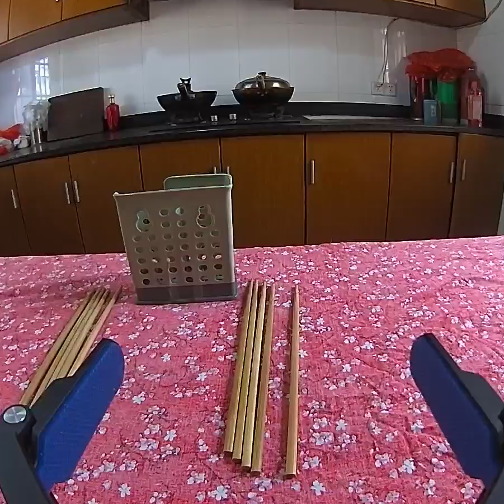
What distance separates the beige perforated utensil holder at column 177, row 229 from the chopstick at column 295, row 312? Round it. roughly 17 centimetres
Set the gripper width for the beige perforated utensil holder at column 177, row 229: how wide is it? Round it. roughly 13 centimetres
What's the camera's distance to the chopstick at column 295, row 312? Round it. roughly 39 centimetres
